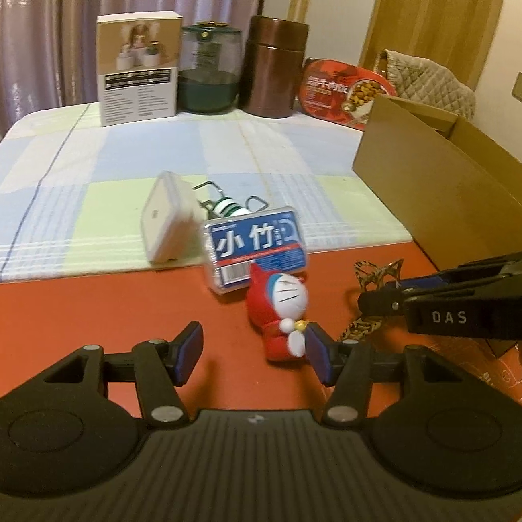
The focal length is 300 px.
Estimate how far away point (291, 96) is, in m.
0.510
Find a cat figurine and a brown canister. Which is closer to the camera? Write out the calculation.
Cat figurine: pixel (275, 298), depth ~ 19.9 cm
Brown canister: pixel (275, 47), depth ~ 42.5 cm
Depths: 19.9 < 42.5
Closer: cat figurine
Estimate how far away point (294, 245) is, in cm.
24.6
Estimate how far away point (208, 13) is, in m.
0.951
